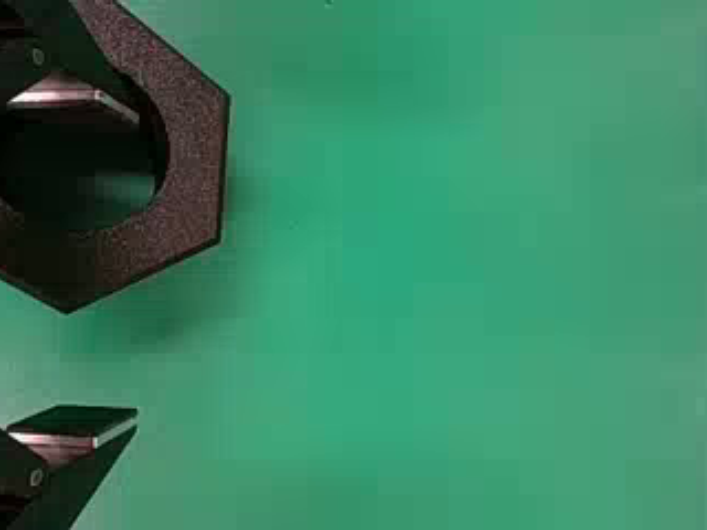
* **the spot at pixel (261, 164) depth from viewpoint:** 12 in
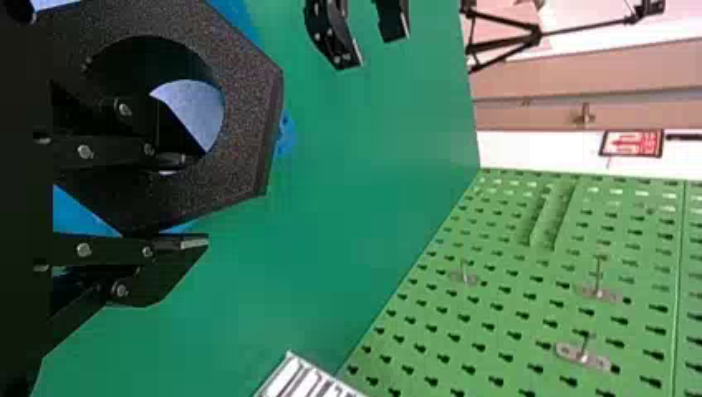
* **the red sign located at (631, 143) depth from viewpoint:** 48 in
